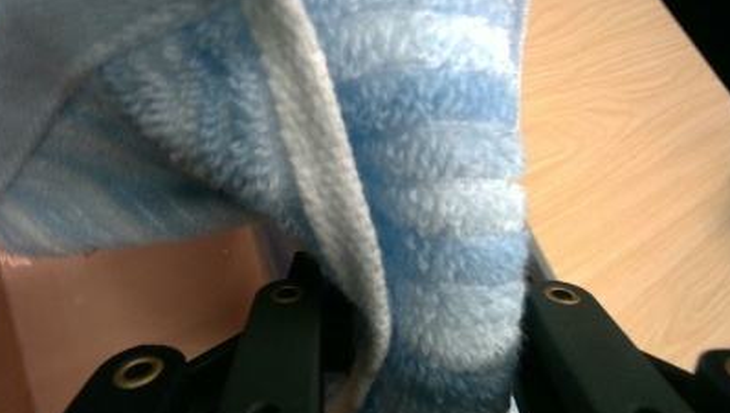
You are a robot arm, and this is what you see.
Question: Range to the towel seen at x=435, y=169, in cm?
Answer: 6.3

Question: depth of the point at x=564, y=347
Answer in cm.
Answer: 5.9

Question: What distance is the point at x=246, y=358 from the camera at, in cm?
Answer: 5.7

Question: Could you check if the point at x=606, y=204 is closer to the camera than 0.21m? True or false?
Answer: False

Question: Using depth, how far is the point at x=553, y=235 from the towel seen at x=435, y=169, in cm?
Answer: 26.1

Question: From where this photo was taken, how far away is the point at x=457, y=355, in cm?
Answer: 6.4

